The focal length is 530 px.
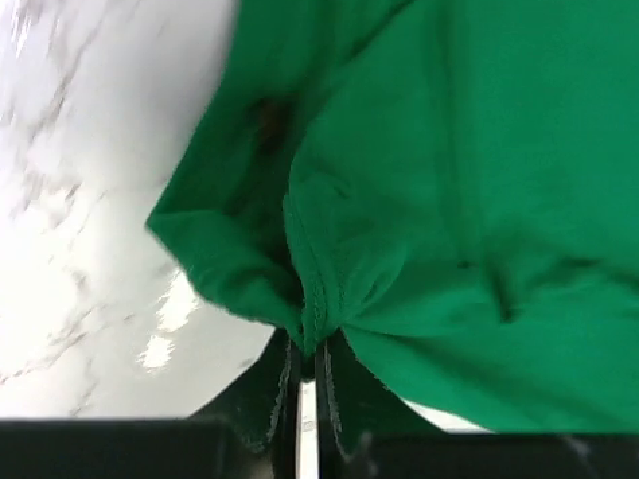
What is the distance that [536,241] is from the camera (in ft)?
0.86

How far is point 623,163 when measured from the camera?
0.877ft

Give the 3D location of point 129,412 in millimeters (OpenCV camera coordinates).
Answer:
(-83, 75, 225)

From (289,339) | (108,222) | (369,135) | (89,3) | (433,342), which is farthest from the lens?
(433,342)

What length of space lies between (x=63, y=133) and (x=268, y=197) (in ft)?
0.24

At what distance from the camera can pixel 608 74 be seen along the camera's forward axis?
0.800ft

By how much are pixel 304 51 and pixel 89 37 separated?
7.2 centimetres

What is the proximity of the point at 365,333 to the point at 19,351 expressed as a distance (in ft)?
0.47

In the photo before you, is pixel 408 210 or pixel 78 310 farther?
pixel 408 210

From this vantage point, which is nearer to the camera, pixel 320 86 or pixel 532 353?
pixel 320 86

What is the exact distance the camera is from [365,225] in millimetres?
223

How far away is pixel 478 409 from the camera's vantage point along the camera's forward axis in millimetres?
288

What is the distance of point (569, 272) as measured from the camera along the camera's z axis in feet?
0.90

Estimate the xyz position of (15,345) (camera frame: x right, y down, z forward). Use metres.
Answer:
(-0.115, 0.040, 0.195)

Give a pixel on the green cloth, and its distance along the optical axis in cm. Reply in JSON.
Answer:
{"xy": [522, 179], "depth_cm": 24.6}

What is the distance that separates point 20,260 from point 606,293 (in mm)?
283

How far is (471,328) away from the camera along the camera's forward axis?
268 millimetres

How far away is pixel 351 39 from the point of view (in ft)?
0.64
